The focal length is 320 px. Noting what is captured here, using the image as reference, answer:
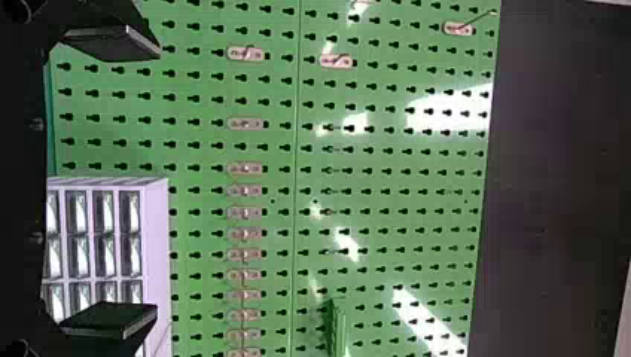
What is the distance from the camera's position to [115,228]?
1.789 ft

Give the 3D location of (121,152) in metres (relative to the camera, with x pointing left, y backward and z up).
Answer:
(0.410, -0.676, 0.060)

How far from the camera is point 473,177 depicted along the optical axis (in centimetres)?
82.5

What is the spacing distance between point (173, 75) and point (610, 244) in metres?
1.361

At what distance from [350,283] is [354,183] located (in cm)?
25.1

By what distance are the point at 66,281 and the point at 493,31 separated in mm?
1048

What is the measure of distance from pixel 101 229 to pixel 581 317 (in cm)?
137.8

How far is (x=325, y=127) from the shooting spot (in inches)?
30.16

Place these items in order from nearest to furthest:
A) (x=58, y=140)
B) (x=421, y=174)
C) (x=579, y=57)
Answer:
(x=58, y=140), (x=421, y=174), (x=579, y=57)

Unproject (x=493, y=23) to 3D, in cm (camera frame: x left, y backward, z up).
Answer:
(-43.8, -78.2, 38.7)

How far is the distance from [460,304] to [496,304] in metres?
0.206

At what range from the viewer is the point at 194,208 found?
714 mm

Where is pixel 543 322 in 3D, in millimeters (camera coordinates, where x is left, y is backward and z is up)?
(-735, -1021, -454)

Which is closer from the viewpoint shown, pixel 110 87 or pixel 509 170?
pixel 110 87

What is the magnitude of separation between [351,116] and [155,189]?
448 millimetres

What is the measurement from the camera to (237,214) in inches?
28.87

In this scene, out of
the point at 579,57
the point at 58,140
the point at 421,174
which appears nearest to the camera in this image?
the point at 58,140

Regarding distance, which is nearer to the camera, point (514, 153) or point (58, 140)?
point (58, 140)

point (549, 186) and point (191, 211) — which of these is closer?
point (191, 211)

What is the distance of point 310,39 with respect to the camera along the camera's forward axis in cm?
71.5

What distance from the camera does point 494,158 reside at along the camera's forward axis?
0.905 m

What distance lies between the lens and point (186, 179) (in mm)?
705

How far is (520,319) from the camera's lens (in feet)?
3.298
